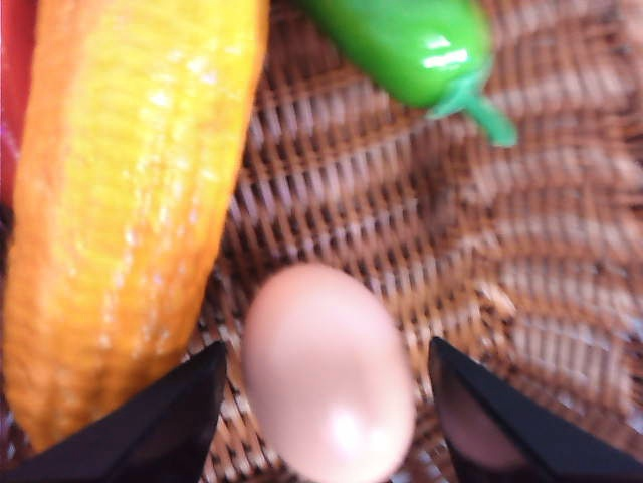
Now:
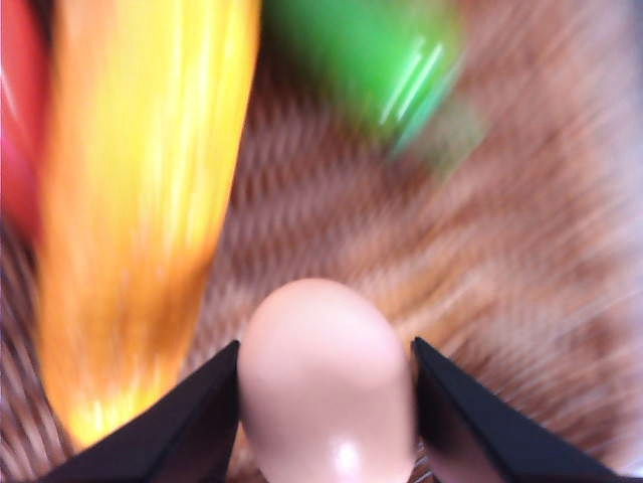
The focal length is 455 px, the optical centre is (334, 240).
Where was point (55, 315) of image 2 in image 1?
[20, 264]
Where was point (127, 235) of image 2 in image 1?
[123, 165]
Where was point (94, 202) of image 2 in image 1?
[84, 118]
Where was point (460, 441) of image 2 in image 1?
on the gripper
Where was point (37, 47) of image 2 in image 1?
out of view
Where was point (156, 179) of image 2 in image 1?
[166, 96]
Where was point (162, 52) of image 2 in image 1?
out of view
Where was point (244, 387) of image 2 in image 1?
moved
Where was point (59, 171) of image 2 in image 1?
[42, 79]
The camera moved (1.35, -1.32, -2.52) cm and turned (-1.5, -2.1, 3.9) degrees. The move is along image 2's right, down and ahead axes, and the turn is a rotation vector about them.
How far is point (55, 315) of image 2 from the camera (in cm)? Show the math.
Match in image 1: (20, 264)
Lens distortion: small
Without the rotation = (20, 264) rotated by (1.5, 2.1, -3.9) degrees = (46, 272)
Disparity in y = 272 - 315 = -43 px
Pixels from centre = 272 - 240 = 32 px
Depth = (focal length * move down - pixels from centre * move ahead) / disparity = (455 * (-1.32) - 32 * (-2.52)) / (-43) = (-600.6 - (-80.64)) / (-43) = -519.96 / (-43) = 12.1 cm
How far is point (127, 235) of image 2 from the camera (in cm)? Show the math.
Match in image 1: (123, 165)
Lens distortion: small
Without the rotation = (123, 165) rotated by (1.5, 2.1, -3.9) degrees = (137, 168)
Disparity in y = 168 - 235 = -67 px
Pixels from centre = 168 - 240 = -72 px
Depth = (focal length * move down - pixels from centre * move ahead) / disparity = (455 * (-1.32) - (-72) * (-2.52)) / (-67) = (-600.6 - 181.44) / (-67) = -782.04 / (-67) = 11.7 cm
